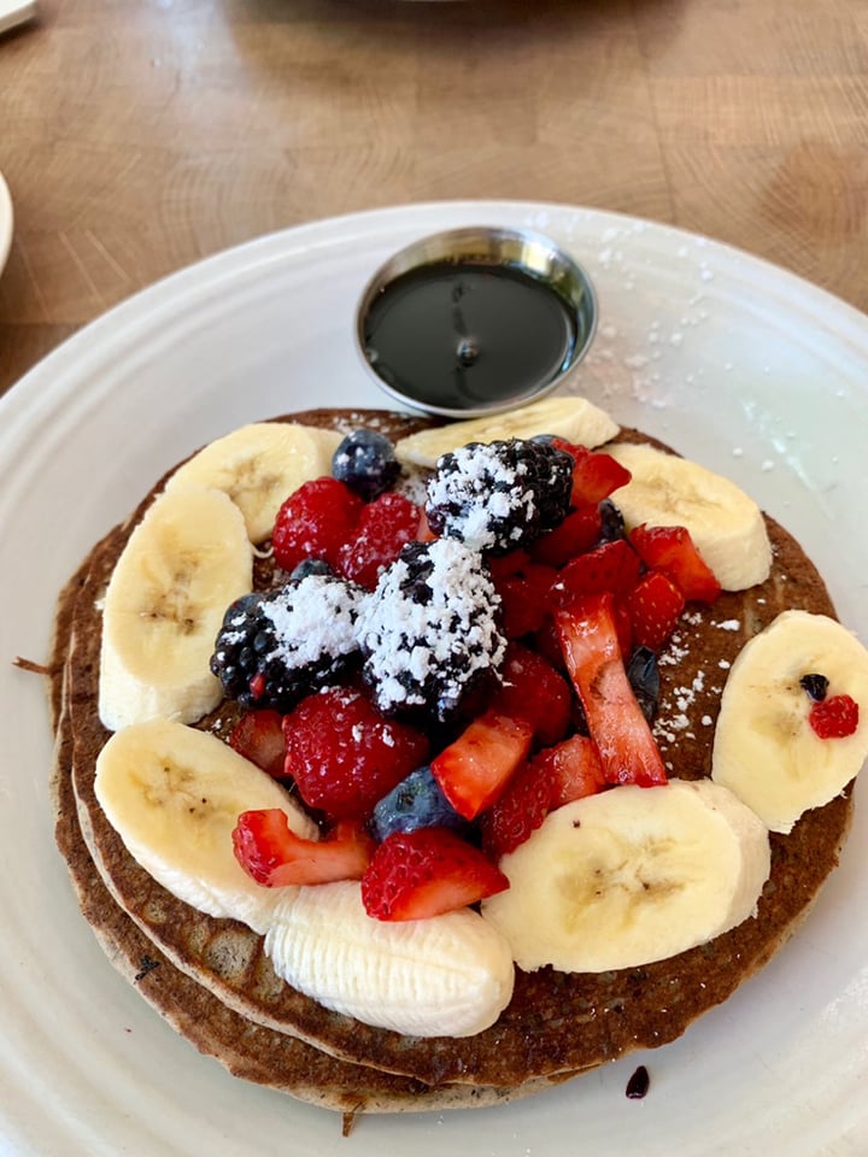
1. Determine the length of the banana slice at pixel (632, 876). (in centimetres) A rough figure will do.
6
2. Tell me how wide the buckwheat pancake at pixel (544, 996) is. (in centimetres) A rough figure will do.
15
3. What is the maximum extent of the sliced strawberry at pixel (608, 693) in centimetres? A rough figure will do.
4
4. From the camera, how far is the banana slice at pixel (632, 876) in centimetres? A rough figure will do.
24
